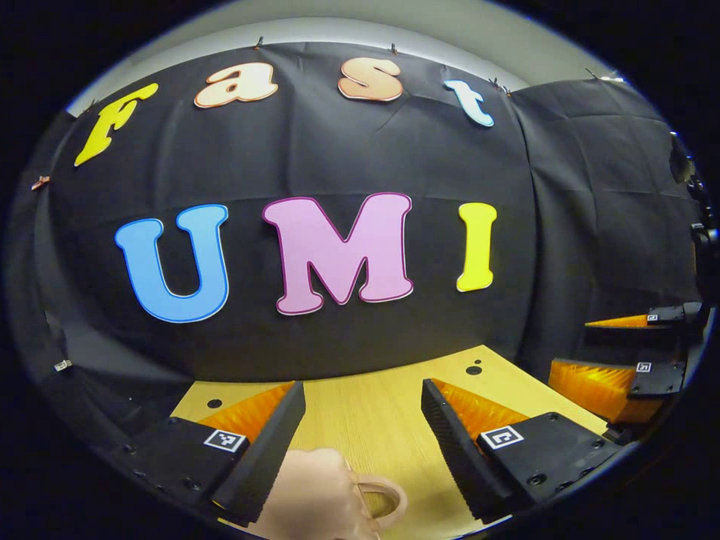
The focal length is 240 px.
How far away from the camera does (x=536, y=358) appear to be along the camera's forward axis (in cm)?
75.7

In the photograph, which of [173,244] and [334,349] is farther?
[334,349]

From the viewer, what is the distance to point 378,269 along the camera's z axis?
0.613m

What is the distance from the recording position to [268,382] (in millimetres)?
674

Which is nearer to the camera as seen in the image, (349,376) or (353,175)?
(353,175)

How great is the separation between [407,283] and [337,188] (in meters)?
0.329

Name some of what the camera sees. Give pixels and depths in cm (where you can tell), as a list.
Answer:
- pink suitcase [316, 495]
- pale wooden table [369, 427]: 48.8 cm

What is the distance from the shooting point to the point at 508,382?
1.844ft

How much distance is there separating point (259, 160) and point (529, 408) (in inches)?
39.26

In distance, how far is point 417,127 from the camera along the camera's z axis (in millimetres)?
565

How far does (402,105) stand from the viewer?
21.36 inches

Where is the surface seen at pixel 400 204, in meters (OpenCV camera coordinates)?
(0.102, -0.189, 0.591)

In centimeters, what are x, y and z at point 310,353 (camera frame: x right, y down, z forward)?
(-14.3, 27.1, 65.2)

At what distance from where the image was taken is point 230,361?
613 mm

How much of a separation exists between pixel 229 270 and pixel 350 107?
574mm

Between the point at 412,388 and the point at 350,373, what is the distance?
0.204 metres

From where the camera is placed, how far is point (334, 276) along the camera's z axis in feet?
1.941
